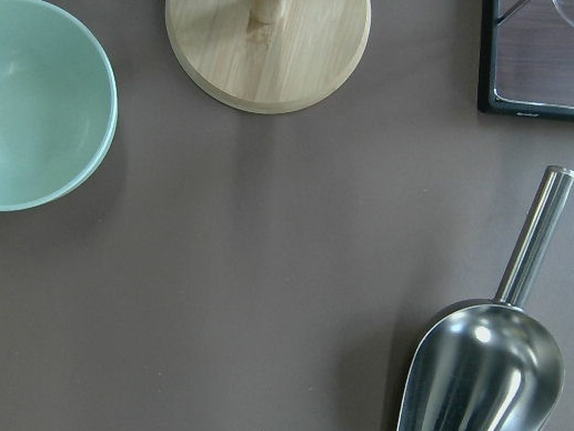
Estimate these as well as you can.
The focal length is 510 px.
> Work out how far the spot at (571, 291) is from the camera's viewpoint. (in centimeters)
38.5
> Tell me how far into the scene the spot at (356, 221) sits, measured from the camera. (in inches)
14.8
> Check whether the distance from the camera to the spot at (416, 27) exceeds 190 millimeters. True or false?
True.
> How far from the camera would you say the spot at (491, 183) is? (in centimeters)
38.7
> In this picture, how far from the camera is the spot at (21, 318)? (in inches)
13.8
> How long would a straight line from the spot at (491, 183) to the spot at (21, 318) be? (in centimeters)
35.1
